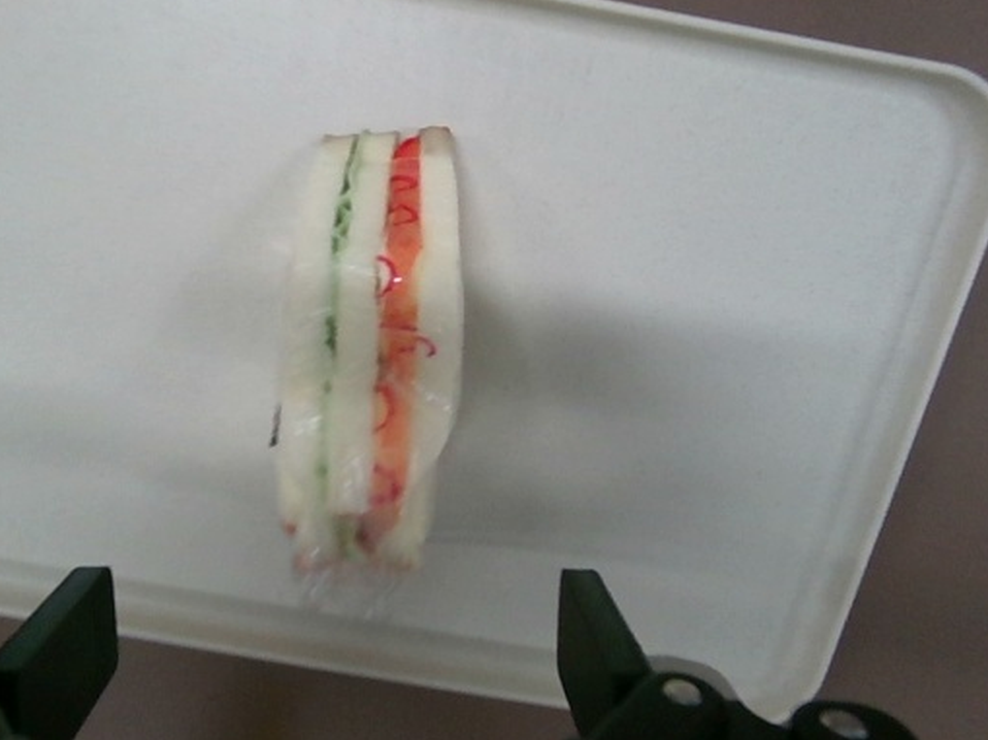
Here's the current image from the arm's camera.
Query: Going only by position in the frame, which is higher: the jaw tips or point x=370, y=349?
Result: Point x=370, y=349 is higher in the frame.
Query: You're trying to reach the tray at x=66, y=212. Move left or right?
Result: Left, judging by the image.
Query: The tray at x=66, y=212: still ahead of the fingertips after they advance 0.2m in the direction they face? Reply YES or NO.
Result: NO
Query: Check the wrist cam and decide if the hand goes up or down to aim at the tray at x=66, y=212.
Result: Up, as the camera sees it.
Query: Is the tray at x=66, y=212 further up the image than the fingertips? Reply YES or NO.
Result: YES.
